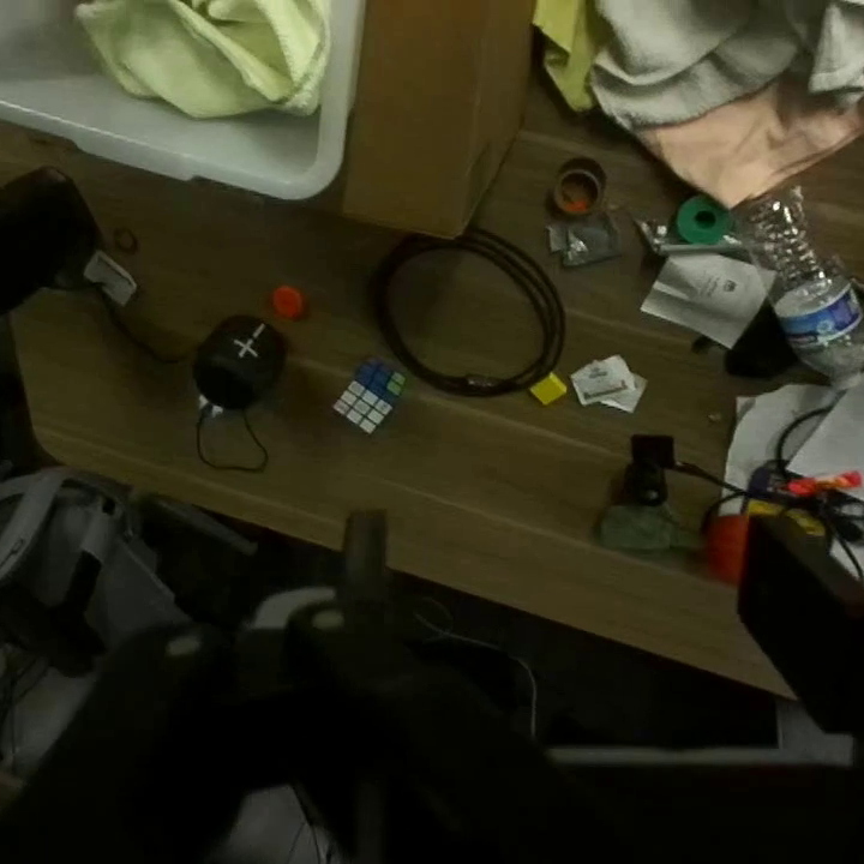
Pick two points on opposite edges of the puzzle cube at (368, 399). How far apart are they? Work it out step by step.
True span ≈ 8.1 cm
Edge pixels: (352, 423), (391, 367)
Span in pixels = √((391 − 352)² + (423 − 367)²) = 68 px
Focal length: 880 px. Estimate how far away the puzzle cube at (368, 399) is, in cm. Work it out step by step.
Depth = focal length × true span ÷ span in pixels = 880 × 8.1 ÷ 68 = 104.8 cm
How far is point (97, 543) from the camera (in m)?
1.78
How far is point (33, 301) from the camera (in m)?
1.16
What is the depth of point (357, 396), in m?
1.04
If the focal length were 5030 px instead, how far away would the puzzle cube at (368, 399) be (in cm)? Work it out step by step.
Depth = focal length × true span ÷ span in pixels = 5030 × 8.1 ÷ 68 = 599.2 cm
